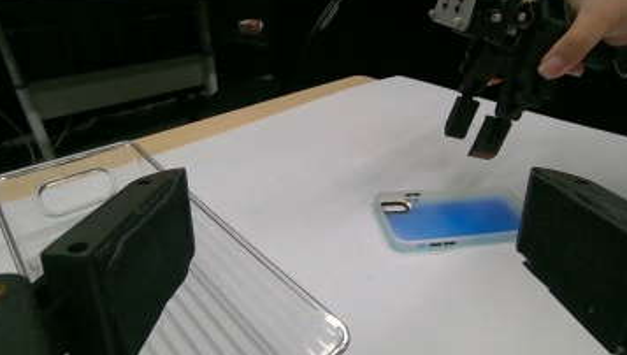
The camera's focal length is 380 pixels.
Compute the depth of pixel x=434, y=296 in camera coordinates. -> 27.6 centimetres
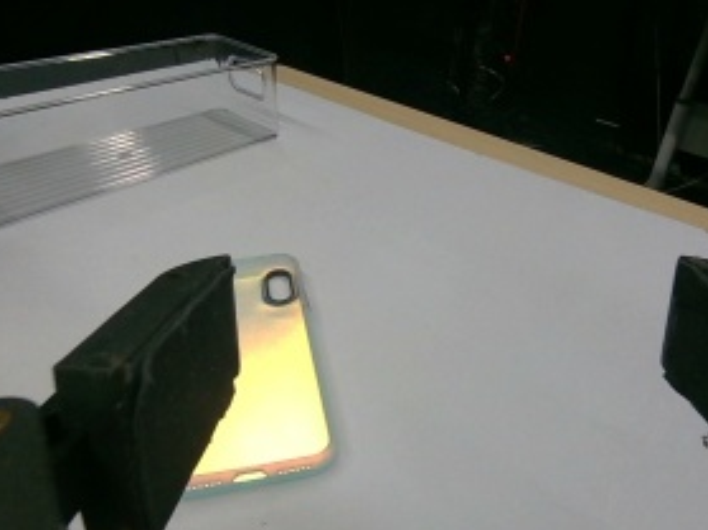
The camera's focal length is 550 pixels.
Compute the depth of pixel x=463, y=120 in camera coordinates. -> 191.8 centimetres
